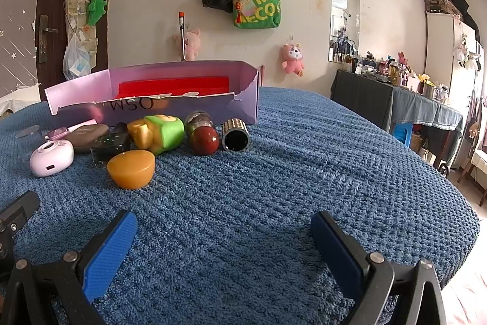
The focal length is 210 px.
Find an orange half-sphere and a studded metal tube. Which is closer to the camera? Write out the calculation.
Orange half-sphere: pixel (131, 168), depth ≈ 13.6 cm
Studded metal tube: pixel (236, 138), depth ≈ 18.8 cm
Compare the depths: 13.6 < 18.8
Closer to the camera: orange half-sphere
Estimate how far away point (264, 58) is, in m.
1.382
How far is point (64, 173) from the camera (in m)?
0.151
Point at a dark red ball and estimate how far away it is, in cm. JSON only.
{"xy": [205, 140], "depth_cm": 17.7}
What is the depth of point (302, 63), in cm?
137.9
